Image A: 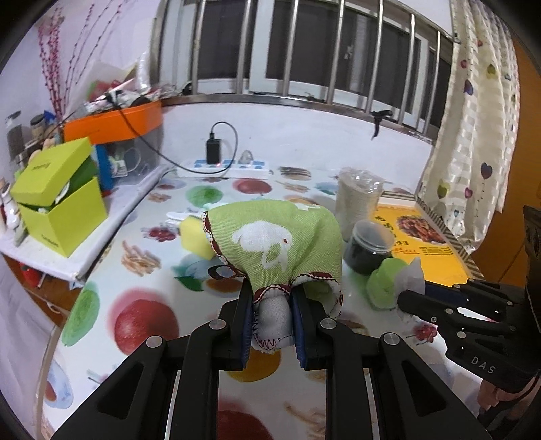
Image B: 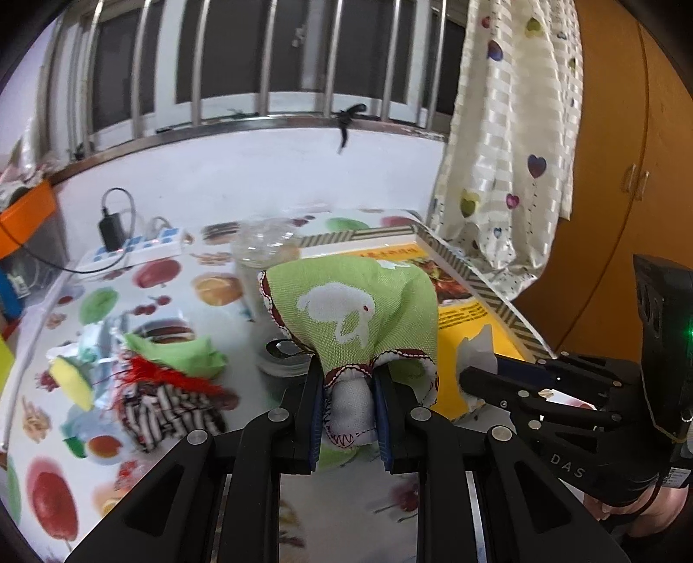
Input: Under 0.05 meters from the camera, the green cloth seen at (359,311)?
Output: No.
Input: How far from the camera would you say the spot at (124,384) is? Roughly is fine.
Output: 0.16 meters.
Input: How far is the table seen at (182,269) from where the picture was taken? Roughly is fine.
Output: 0.38 meters.
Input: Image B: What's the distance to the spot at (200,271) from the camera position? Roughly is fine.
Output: 0.38 meters.
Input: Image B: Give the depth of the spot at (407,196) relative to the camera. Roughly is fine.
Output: 0.67 meters.
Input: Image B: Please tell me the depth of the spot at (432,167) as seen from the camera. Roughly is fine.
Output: 0.64 meters.
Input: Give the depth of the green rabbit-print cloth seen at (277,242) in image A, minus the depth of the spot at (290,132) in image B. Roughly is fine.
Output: -0.36 meters.
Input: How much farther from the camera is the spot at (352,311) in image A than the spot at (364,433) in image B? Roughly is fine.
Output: 0.15 meters.
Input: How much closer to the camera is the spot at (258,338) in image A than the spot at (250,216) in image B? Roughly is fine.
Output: 0.45 meters.
